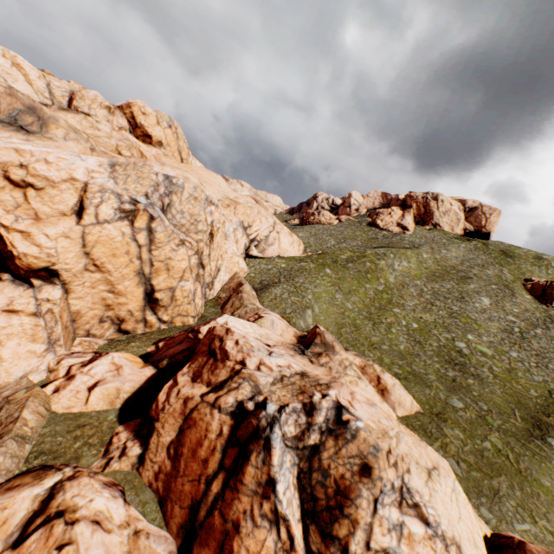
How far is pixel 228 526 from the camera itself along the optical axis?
10.8 metres

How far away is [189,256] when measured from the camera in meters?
27.4

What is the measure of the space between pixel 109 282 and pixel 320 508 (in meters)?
21.4

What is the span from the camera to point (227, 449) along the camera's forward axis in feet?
41.6

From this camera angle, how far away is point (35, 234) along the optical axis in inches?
747

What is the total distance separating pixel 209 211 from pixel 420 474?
2687 cm

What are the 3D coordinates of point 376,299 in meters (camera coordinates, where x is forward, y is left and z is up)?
(42.62, -15.25, -3.53)

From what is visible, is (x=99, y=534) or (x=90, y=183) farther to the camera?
(x=90, y=183)

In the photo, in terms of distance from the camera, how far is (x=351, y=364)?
81.3ft

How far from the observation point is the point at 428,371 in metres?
29.5

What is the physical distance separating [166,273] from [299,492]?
20089 mm

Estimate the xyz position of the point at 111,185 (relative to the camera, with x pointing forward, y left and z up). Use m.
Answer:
(22.28, 13.33, 7.35)

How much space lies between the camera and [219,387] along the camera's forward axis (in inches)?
607

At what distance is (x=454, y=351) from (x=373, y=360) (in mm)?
12087

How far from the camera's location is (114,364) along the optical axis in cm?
1964

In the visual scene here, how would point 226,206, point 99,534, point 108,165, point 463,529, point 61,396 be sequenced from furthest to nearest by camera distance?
point 226,206
point 108,165
point 61,396
point 463,529
point 99,534

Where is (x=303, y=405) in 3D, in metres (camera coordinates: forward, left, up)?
(13.38, -1.28, -6.21)

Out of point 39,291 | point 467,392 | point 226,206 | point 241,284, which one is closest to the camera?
point 39,291

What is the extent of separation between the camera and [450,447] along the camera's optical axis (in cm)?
1995

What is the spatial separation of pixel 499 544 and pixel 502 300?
48983mm

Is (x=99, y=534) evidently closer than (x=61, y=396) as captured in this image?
Yes

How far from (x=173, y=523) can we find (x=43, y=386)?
499 inches

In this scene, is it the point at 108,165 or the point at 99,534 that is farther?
the point at 108,165
